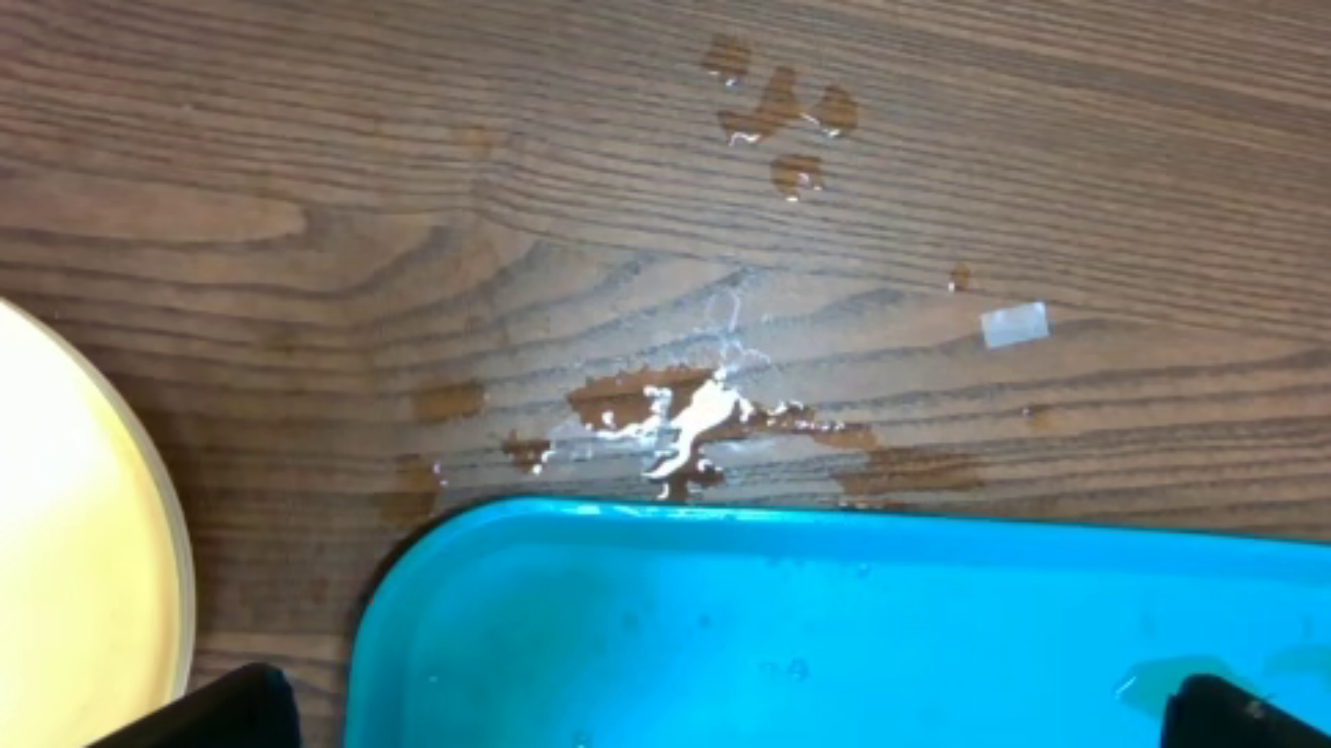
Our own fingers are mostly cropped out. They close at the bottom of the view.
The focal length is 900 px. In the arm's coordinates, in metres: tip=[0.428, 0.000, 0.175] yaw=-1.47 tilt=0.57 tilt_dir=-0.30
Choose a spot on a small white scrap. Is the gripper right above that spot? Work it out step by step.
Small white scrap: pixel (1016, 325)
Spot straight below the gripper: (583, 550)
Offset right in the picture ≈ 0.148 m
Offset up in the picture ≈ 0.074 m
Picture right, in the arm's axes = (cos(yaw), sin(yaw)) = (cos(-1.47), sin(-1.47)) = (0.101, -0.995)
Picture up, in the arm's axes = (-sin(yaw), cos(yaw)) = (0.995, 0.101)
Move = offset right × picture right + offset up × picture up = 0.148 × (0.101, -0.995) + 0.074 × (0.995, 0.101) = (0.089, -0.140) m
New position = tip + move = (0.428, 0.000) + (0.089, -0.140) = (0.517, -0.140) m
Length of the move = √(0.089² + (-0.140)²) = 0.166 m
Lined up (within 0.02 m)? 0.166 ≥ 0.02, so no
